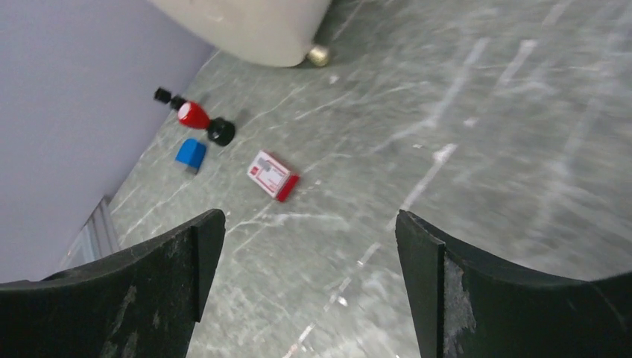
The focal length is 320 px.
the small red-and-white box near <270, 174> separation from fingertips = 25 cm
